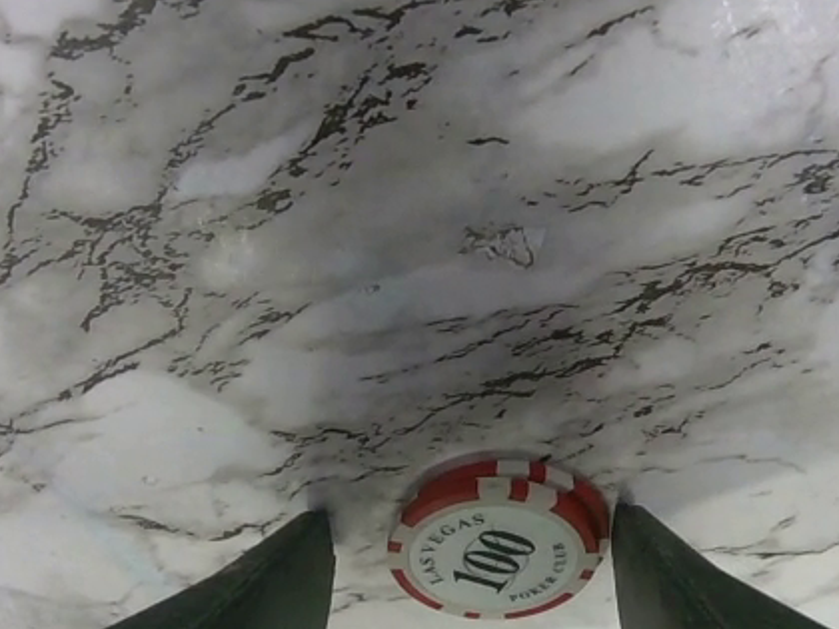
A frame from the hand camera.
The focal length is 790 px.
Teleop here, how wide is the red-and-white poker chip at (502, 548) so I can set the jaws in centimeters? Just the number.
3.8
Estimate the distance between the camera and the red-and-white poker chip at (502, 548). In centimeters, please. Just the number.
14.4
